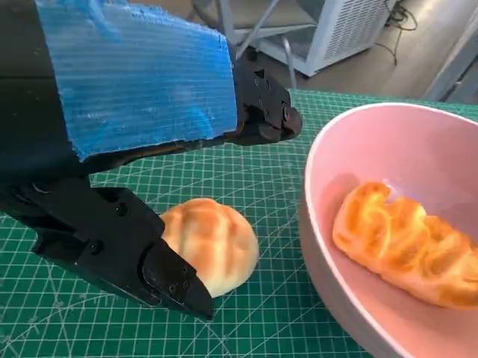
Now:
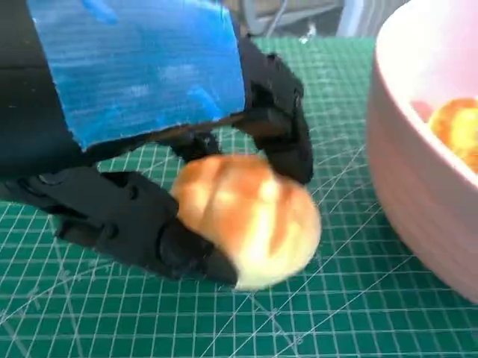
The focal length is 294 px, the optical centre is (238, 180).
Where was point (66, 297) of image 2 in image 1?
[60, 325]
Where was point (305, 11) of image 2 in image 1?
[281, 28]
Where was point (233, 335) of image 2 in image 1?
[192, 356]
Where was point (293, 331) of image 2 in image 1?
[236, 353]
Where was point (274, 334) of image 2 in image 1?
[223, 355]
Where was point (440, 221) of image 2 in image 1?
[330, 293]
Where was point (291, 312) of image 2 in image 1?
[236, 338]
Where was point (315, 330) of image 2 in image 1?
[252, 352]
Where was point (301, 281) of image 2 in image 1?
[246, 313]
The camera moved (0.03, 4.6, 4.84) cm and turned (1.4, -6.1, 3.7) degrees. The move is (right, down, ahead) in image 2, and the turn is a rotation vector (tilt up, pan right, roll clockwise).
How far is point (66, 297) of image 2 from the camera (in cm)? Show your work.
In image 1: (60, 325)
Lens distortion: small
With the camera's turn undone = (60, 325) rotated by (-1.4, 6.1, -3.7) degrees = (108, 336)
Parallax in x = 108 - 66 = 42 px
Pixels from centre = 108 - 238 = -130 px
Depth = (focal length * move right - pixels from centre * move ahead) / parallax = (294 * 0.03 - (-130) * 4.84) / 42 = (8.82 - (-629.2)) / 42 = 638.02 / 42 = 15.2 cm
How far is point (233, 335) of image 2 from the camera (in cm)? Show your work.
In image 1: (192, 356)
Lens distortion: small
With the camera's turn undone = (192, 356) rotated by (-1.4, 6.1, -3.7) degrees = (235, 366)
Parallax in y = 366 - 335 = 31 px
Pixels from centre = 366 - 180 = 186 px
Depth = (focal length * move down - pixels from centre * move ahead) / parallax = (294 * 4.6 - 186 * 4.84) / 31 = (1352.4 - 900.24) / 31 = 452.16 / 31 = 14.6 cm
